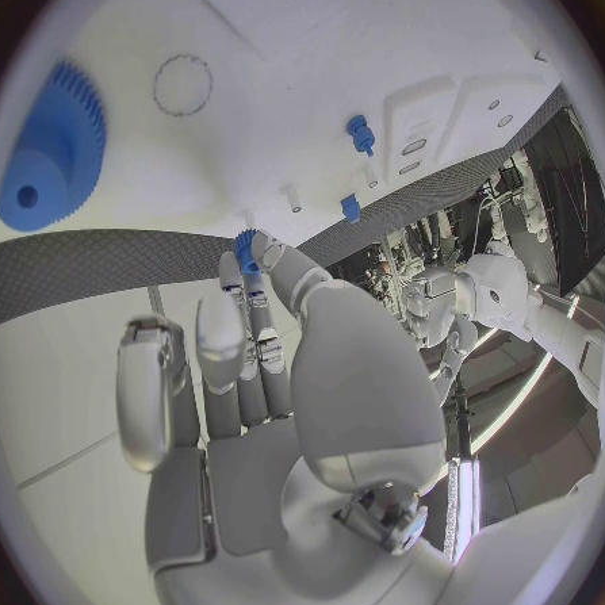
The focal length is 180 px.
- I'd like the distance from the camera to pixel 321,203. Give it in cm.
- 20.8 centimeters
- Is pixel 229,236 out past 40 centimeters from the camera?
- no
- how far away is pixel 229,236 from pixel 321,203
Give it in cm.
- 11.0 centimeters
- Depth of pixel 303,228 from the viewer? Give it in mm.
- 262 millimeters
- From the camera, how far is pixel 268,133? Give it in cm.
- 9.1 centimeters
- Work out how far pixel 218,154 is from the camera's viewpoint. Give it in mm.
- 89 millimeters
